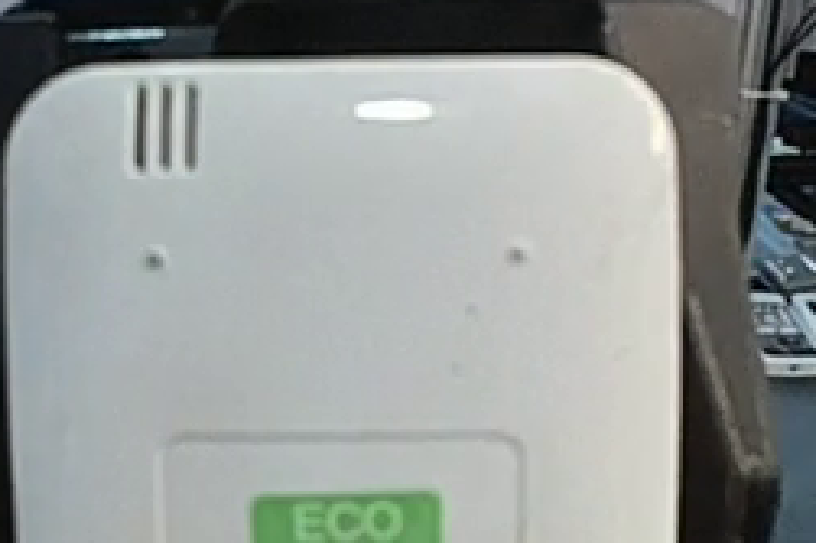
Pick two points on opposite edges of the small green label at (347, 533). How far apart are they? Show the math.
Real span ≈ 1.4 cm
Edges: (255, 533), (440, 533)
Apparent span = 440 - 255 = 185 px
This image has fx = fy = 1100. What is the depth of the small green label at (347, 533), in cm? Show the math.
Distance from the camera = focal length · real span / apparent span = 1100 · 1.4 / 185 = 8.3 cm
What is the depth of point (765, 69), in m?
0.71
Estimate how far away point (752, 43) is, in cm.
70.7
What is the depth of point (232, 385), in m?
0.08
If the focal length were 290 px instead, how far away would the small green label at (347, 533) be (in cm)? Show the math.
Distance from the camera = focal length · real span / apparent span = 290 · 1.4 / 185 = 2.2 cm
